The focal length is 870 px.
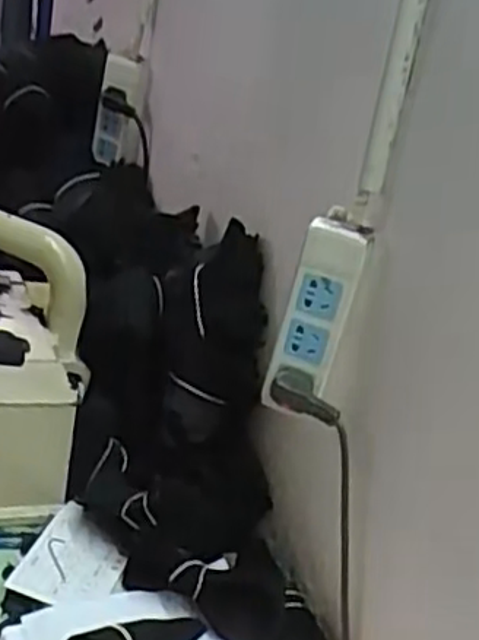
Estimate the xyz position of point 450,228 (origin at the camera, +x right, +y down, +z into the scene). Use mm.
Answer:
(198, -85, 847)

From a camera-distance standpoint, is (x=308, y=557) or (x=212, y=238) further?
(x=212, y=238)

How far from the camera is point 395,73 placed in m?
0.680

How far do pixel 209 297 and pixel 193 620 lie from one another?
336mm

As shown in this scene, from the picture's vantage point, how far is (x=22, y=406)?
2.820 feet

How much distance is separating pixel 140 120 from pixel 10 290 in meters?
0.385

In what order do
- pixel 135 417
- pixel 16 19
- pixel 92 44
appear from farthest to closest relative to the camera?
pixel 16 19
pixel 92 44
pixel 135 417

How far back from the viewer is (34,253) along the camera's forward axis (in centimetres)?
99.8

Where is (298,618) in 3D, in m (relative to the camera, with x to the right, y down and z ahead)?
(0.055, 0.277, 0.792)

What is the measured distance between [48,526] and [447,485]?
16.04 inches

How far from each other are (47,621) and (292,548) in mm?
250

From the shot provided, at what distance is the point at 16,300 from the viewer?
1073 millimetres

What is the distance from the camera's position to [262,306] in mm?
905

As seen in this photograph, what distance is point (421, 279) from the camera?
905 millimetres

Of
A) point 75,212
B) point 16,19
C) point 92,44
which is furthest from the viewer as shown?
point 16,19

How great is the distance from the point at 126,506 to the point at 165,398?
0.127 meters

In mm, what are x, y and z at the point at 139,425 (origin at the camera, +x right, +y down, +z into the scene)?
(-111, 117, 947)

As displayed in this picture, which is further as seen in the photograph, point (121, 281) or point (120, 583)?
point (121, 281)

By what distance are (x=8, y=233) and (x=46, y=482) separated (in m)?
0.296

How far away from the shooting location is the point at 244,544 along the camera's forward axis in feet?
2.802

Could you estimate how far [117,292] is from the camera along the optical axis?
3.274 feet

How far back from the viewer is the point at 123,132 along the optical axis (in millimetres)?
1309

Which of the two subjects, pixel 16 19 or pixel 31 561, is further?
pixel 16 19
